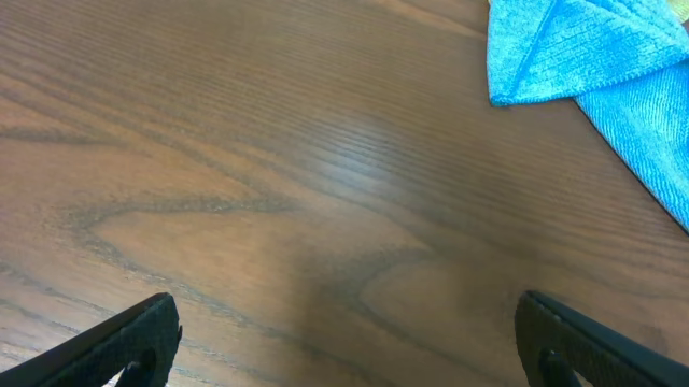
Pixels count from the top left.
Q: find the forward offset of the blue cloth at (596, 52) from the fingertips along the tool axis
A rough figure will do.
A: 19 cm
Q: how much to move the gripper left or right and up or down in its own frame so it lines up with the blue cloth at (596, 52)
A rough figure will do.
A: 18 cm to the right and 6 cm up
